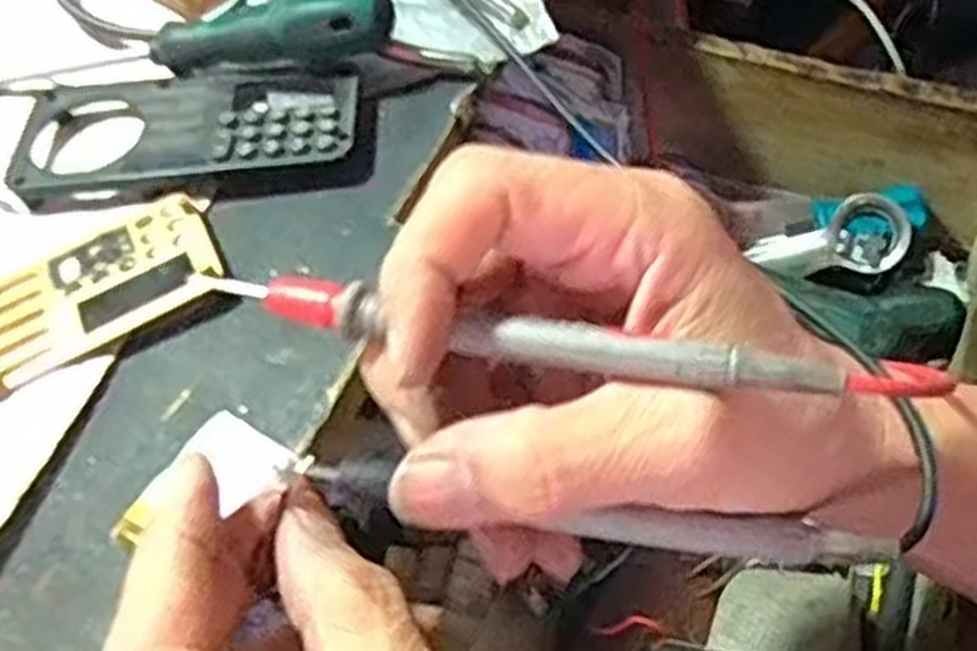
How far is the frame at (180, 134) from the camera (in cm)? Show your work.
Edge pixels: (12, 152), (360, 121)
True size ≈ 11.3 cm
Size in the image = √((360 − 12)² + (152 − 121)²) = 349 px
Focal length ≈ 1030 px
Depth = focal length × true size ÷ size in the image = 1030 × 11.3 ÷ 349 = 33.3 cm
